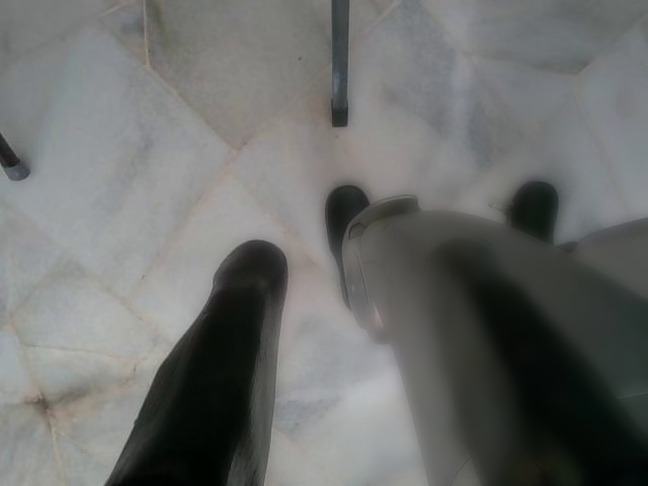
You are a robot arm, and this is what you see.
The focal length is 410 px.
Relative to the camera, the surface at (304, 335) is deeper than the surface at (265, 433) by 55 cm.
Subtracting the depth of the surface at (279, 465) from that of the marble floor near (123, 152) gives -10 cm.
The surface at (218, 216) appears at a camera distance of 59 cm.
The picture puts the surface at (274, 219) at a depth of 60 cm.
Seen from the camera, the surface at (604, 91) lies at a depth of 58 cm.
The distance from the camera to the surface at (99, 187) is 58 cm.
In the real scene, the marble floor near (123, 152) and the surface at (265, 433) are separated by 59 cm, point to point.
